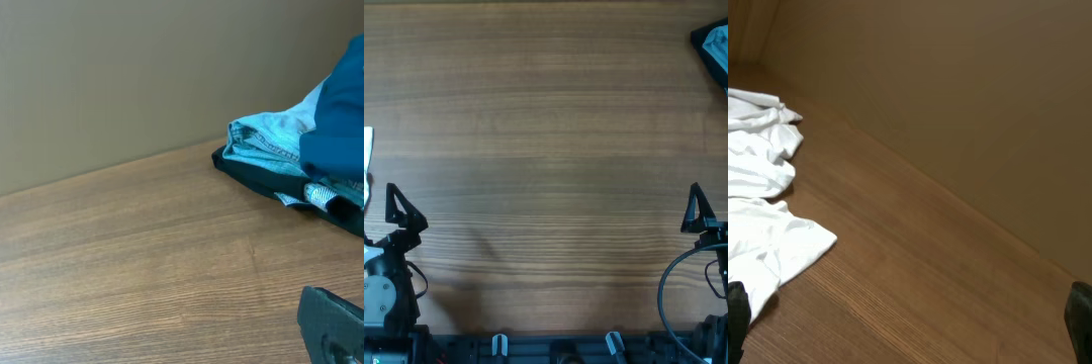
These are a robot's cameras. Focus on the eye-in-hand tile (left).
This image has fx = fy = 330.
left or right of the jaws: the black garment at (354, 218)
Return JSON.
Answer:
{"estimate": "right"}
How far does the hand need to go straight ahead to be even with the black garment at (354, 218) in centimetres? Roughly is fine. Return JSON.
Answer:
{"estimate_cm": 20}
